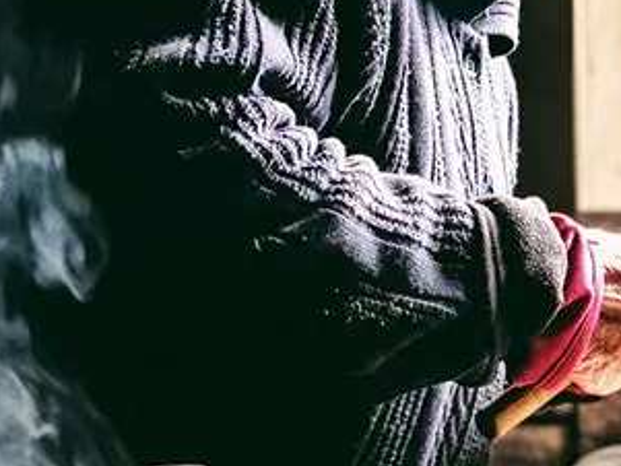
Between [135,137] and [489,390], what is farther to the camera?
[489,390]

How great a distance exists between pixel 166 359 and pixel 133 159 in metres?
0.17

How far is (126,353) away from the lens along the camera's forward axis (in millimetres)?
1388

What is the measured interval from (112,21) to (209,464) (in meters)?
0.37

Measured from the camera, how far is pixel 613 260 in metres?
1.39

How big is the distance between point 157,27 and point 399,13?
267 mm

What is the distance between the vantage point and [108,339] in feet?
4.56

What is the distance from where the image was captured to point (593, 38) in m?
3.06

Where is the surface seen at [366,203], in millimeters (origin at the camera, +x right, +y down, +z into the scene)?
(41, -22, 1277)

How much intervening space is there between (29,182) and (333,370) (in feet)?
1.01

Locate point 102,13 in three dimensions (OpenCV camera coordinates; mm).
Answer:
(-163, -172, 1355)

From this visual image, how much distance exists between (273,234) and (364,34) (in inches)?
9.4

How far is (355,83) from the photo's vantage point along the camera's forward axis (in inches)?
56.7

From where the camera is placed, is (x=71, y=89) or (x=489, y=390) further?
(x=489, y=390)

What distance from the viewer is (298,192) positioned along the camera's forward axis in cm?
126

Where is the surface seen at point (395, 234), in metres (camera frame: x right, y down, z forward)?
(0.06, 0.00, 1.28)

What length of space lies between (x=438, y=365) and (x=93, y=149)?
1.02 ft

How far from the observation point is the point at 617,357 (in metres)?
1.41

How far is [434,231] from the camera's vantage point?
4.24 ft

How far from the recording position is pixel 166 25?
50.5 inches
